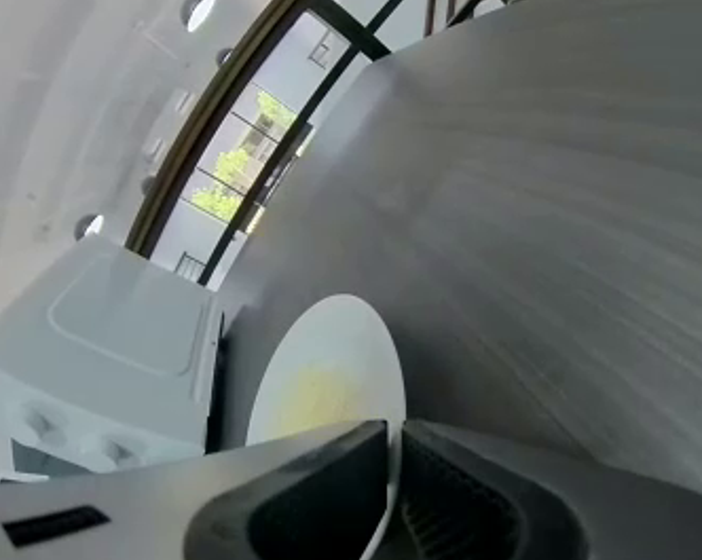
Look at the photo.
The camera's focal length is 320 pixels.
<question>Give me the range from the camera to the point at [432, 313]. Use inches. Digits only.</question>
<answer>6.1</answer>
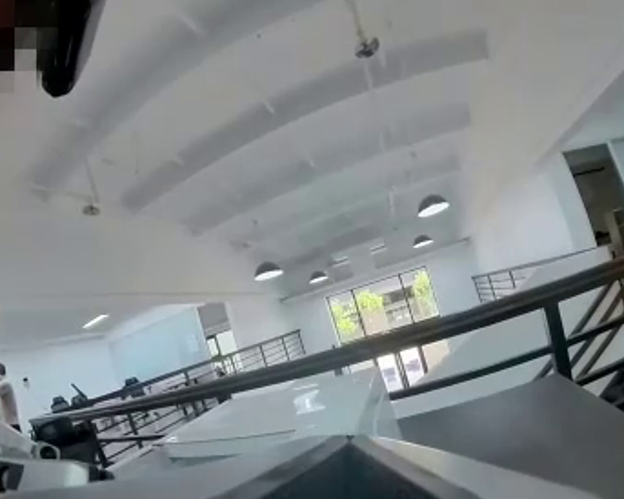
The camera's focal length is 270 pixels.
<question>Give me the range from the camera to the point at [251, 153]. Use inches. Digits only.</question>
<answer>168.6</answer>
